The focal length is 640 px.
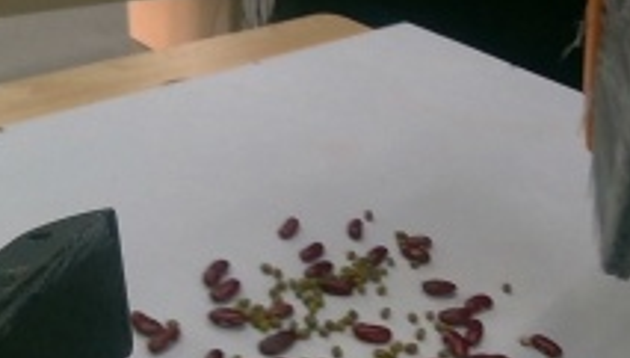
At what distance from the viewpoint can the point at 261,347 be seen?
26.1cm

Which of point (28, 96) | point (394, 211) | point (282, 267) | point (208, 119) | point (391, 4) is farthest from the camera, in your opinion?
point (391, 4)

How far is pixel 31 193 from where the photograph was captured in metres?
0.345

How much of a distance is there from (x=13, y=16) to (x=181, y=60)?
109.5 centimetres

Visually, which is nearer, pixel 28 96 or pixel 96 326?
pixel 96 326

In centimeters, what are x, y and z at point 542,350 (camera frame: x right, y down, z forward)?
(10.1, 7.6, 27.1)

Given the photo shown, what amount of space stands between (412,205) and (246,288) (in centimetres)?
11.8

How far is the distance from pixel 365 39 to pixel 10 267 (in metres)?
0.551

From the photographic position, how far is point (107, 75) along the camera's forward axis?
0.524 meters

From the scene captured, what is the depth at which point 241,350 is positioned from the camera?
26.2 centimetres

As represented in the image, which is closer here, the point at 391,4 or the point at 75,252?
the point at 75,252

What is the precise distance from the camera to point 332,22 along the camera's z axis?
2.255 feet

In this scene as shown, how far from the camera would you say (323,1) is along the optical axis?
1446 mm

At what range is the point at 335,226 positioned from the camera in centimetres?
34.3

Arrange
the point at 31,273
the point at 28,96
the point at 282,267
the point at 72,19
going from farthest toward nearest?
the point at 72,19
the point at 28,96
the point at 282,267
the point at 31,273

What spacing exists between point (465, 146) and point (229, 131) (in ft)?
0.520

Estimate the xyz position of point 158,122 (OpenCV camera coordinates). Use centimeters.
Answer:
(-10.0, -3.5, 42.6)

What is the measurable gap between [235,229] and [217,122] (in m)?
0.121

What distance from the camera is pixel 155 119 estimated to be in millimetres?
429

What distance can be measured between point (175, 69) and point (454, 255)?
0.309m

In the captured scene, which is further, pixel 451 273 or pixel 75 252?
pixel 451 273

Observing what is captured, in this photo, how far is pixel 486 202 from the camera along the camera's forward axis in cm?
37.5

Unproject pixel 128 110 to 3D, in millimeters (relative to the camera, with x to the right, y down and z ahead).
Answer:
(-121, -44, 436)
